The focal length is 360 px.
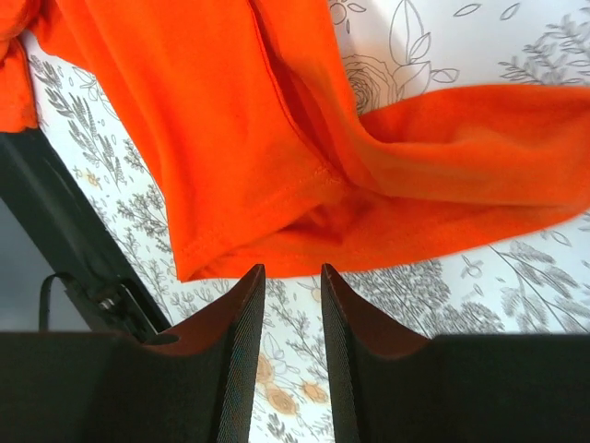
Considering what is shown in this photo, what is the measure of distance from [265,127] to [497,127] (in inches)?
3.91

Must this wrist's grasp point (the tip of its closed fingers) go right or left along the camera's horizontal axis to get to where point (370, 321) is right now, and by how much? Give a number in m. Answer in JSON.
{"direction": "right", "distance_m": 0.019}

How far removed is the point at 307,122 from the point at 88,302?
276mm

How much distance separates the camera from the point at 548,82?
139 millimetres

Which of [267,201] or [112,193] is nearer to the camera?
[267,201]

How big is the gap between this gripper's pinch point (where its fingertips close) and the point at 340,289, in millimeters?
40

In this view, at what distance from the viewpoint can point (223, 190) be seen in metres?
0.21

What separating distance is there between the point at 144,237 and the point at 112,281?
0.08 meters

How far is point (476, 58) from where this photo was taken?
14.5 cm

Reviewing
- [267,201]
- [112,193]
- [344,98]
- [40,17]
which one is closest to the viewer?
[344,98]

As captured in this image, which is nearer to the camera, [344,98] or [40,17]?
[344,98]

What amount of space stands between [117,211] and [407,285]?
0.735ft

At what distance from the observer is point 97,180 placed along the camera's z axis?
11.05 inches

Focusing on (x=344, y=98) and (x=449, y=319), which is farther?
(x=449, y=319)

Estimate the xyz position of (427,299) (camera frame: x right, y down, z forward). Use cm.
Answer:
(7.3, 4.1, 20.1)

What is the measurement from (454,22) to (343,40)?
0.154 feet

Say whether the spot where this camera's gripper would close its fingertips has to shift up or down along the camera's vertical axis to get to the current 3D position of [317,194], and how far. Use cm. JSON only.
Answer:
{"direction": "up", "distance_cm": 3.5}

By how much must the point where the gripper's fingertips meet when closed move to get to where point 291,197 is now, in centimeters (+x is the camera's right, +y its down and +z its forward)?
(0.0, -3.4, 4.1)

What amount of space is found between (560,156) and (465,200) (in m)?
0.04

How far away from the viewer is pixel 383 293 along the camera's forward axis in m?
0.21

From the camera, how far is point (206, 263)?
0.779ft

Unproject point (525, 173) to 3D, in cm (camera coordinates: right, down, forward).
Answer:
(8.4, -1.9, 13.0)

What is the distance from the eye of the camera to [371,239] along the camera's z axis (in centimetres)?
19.2

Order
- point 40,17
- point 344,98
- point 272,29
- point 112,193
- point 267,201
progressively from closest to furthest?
point 344,98
point 272,29
point 267,201
point 40,17
point 112,193

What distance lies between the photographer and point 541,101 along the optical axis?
0.447 feet

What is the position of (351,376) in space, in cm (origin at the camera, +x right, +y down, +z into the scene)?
(1.0, 2.7, 6.4)

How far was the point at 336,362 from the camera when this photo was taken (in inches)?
3.47
